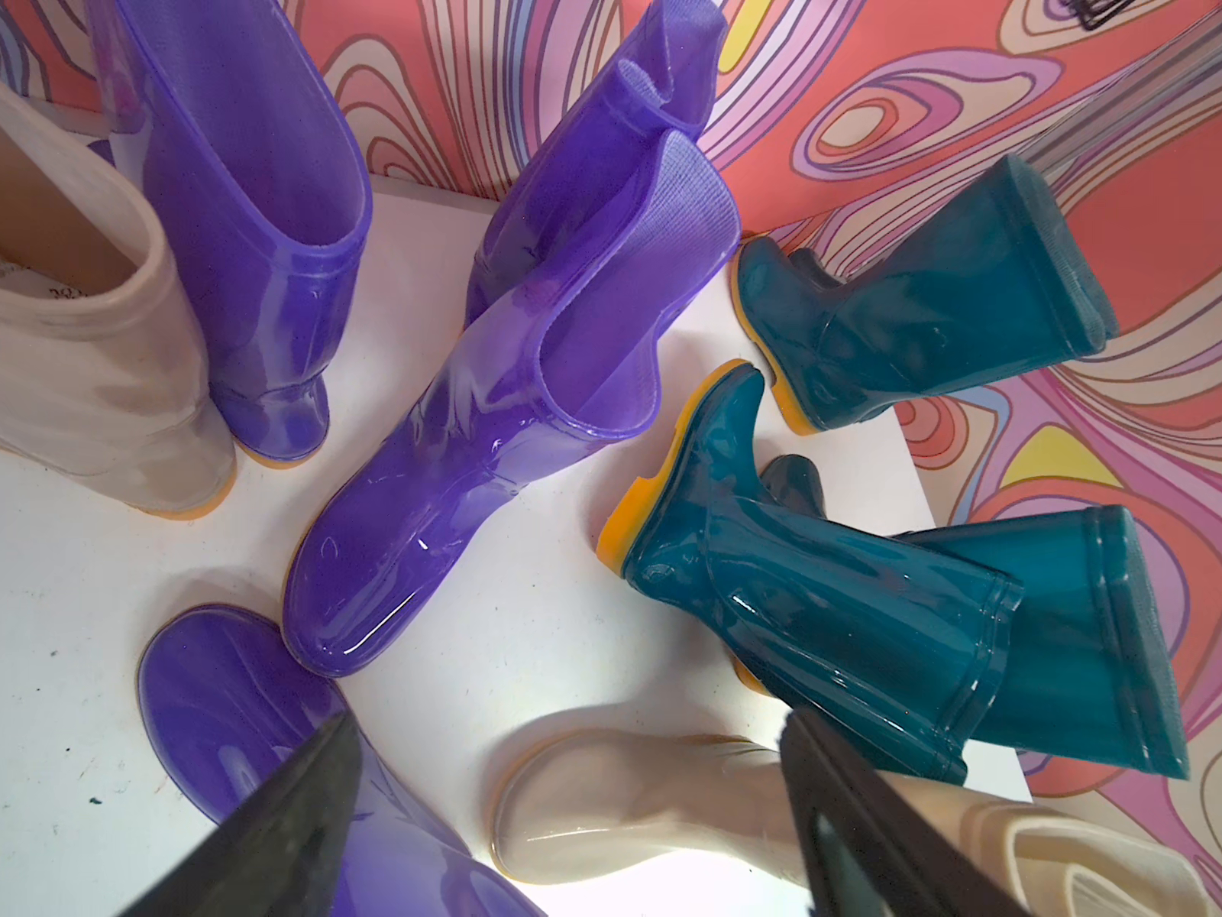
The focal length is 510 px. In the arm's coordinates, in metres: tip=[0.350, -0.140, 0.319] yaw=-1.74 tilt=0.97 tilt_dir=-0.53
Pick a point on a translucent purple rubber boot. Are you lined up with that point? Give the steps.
Translucent purple rubber boot: pixel (234, 704)
Going straight down, the gripper lands at: (362, 707)
Error right in the image ≈ -0.071 m
Error up in the image ≈ 0.003 m
Image right, in the arm's axes = (cos(yaw), sin(yaw)) = (cos(-1.74), sin(-1.74)) = (-0.168, -0.986)
Image up, in the arm's axes = (-sin(yaw), cos(yaw)) = (0.986, -0.168)
Move = error right × image right + error up × image up = -0.071 × (-0.168, -0.986) + 0.003 × (0.986, -0.168) = (0.015, 0.070) m
Target = tip + move = (0.350, -0.140) + (0.015, 0.070) = (0.365, -0.070) m
Distance to move = √(0.015² + 0.070²) = 0.072 m
Lined up (within 0.02 m)? 0.072 ≥ 0.02, so no
